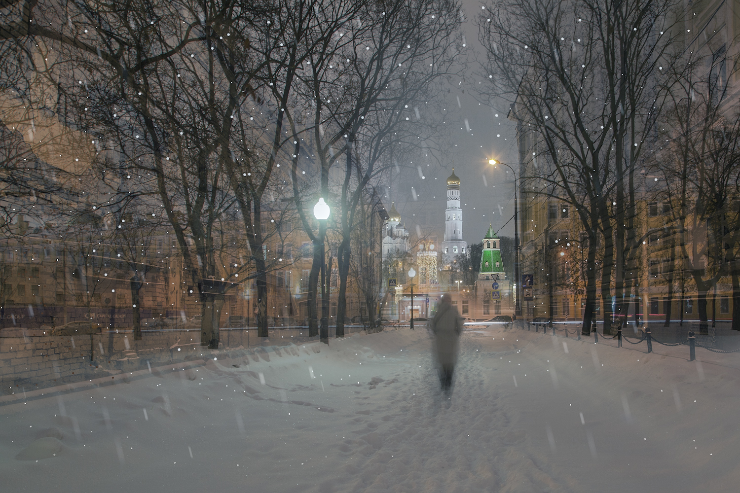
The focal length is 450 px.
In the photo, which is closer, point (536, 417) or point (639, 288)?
point (536, 417)

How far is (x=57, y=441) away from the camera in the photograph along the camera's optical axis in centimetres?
390

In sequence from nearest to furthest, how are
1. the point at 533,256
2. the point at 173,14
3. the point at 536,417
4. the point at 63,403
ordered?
the point at 63,403 → the point at 536,417 → the point at 173,14 → the point at 533,256

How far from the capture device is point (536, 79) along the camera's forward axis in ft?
55.8

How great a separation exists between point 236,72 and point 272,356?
7.51 m

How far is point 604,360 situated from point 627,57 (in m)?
10.3

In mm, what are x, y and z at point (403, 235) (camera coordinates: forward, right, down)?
(62094, 4625, -1542)

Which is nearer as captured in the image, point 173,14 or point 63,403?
point 63,403

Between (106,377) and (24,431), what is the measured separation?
1719mm

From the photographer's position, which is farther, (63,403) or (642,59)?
(642,59)

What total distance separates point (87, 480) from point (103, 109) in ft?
21.6

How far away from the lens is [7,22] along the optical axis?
5.57 metres

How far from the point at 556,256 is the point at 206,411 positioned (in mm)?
33547

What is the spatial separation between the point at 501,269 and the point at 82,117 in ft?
253

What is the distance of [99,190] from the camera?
773cm

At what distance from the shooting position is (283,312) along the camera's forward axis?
18.5 m

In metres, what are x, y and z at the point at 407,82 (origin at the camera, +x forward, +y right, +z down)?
(17.05, 1.44, -6.27)

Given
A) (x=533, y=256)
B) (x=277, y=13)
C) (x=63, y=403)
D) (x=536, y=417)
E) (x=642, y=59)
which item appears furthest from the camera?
(x=533, y=256)

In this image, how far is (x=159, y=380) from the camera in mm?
6191

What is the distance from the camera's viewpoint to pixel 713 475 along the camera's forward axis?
12.5ft

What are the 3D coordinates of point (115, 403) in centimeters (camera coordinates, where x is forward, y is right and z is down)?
(509, -290, 179)

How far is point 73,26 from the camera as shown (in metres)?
6.80

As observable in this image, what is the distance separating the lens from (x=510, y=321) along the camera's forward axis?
51969 mm
